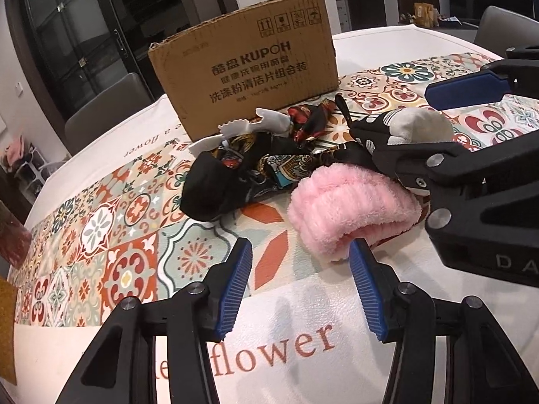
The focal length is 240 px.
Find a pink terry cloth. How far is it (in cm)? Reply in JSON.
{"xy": [344, 203], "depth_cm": 13.5}
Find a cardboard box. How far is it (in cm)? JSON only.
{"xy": [268, 54], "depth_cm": 26.3}
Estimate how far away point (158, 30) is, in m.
2.441
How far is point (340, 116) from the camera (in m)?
0.283
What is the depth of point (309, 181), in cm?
15.4
